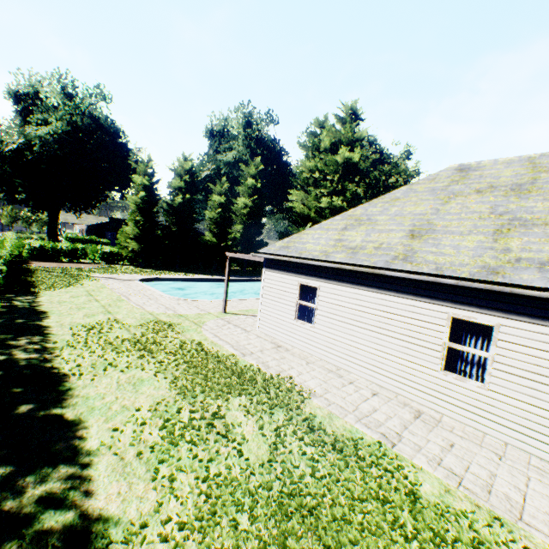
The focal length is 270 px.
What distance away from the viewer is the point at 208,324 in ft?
40.0

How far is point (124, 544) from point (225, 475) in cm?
143

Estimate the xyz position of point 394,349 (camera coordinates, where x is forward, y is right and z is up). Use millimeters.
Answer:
(7766, 3385, -2123)

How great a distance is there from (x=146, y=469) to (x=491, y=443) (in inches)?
270

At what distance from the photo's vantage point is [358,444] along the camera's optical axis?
17.7 feet

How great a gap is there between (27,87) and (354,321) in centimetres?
5437

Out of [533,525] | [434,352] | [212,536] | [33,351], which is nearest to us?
[212,536]

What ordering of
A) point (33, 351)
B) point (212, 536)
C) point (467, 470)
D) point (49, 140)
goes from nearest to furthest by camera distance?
1. point (212, 536)
2. point (467, 470)
3. point (33, 351)
4. point (49, 140)

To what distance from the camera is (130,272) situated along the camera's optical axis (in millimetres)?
25203

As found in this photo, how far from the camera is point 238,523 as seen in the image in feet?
11.7

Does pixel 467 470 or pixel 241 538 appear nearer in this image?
pixel 241 538

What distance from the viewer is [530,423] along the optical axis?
18.7 feet

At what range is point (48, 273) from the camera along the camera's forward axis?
67.7 feet

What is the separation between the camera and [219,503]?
377cm

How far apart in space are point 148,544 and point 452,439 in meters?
5.94

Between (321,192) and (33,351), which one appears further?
(321,192)

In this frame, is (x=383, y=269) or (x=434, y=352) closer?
(x=434, y=352)

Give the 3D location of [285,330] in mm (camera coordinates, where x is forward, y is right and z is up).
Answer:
(10891, 425, -2229)

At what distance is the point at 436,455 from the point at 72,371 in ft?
27.8

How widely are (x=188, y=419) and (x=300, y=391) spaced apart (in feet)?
9.65

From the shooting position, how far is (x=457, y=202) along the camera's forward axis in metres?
8.93

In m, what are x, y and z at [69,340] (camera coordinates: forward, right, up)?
(8.66, -6.48, -2.10)

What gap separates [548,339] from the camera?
5.53 m
